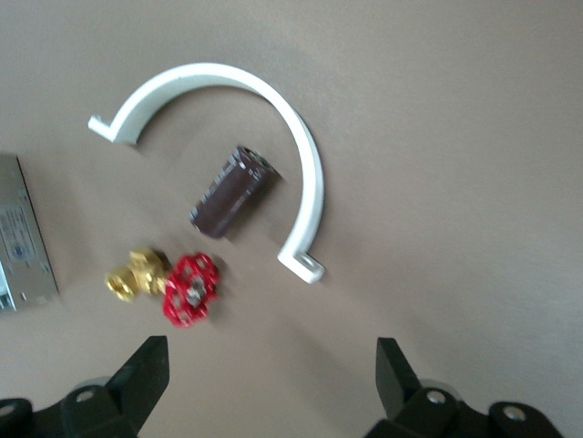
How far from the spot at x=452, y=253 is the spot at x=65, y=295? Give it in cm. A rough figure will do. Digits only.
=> 32
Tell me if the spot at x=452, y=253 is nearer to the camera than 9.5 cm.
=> No.
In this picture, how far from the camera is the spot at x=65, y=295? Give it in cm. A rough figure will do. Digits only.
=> 31
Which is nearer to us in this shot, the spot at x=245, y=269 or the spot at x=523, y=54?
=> spot at x=523, y=54
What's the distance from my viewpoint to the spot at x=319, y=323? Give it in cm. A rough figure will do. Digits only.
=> 25
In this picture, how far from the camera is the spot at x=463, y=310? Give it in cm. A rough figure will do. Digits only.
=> 23
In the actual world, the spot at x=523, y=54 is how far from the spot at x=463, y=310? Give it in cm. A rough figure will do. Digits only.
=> 16
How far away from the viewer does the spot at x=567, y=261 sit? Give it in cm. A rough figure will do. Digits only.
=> 21
